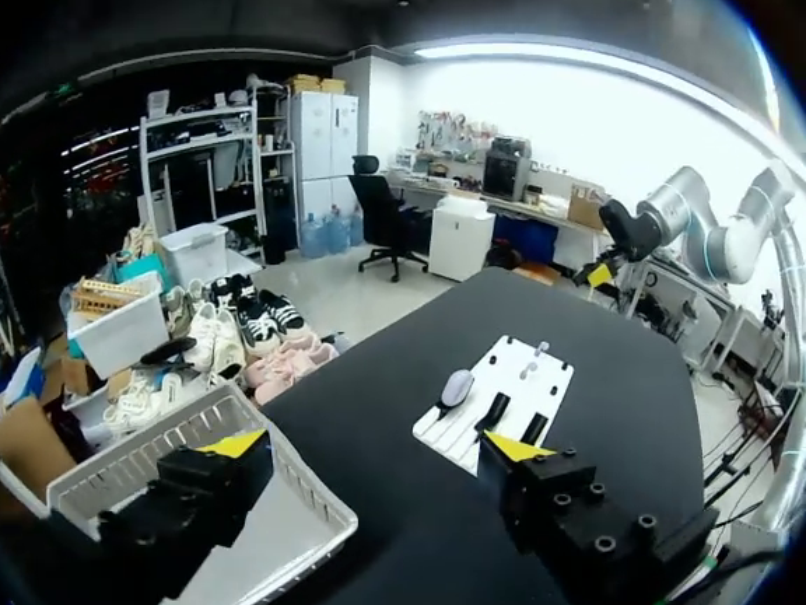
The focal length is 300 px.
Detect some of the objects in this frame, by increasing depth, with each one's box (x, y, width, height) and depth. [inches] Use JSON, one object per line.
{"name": "white plastic board", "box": [413, 336, 161, 139], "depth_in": 16.8}
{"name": "white sneaker", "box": [211, 308, 34, 72], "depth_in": 29.8}
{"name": "white sneaker", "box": [183, 302, 35, 71], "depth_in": 32.1}
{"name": "black sneaker", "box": [236, 298, 44, 59], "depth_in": 34.9}
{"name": "black sneaker", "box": [259, 290, 52, 50], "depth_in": 36.6}
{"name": "black sneaker", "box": [208, 277, 30, 38], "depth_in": 42.3}
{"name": "white plastic bin", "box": [161, 223, 67, 64], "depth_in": 44.3}
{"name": "black sneaker", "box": [229, 274, 28, 27], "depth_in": 44.7}
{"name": "white cabinet", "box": [428, 206, 67, 75], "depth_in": 91.2}
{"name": "black office chair", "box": [348, 155, 80, 128], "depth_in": 94.4}
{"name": "white cabinet", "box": [330, 95, 28, 81], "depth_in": 111.1}
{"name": "blue water bottle", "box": [301, 213, 25, 46], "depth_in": 115.4}

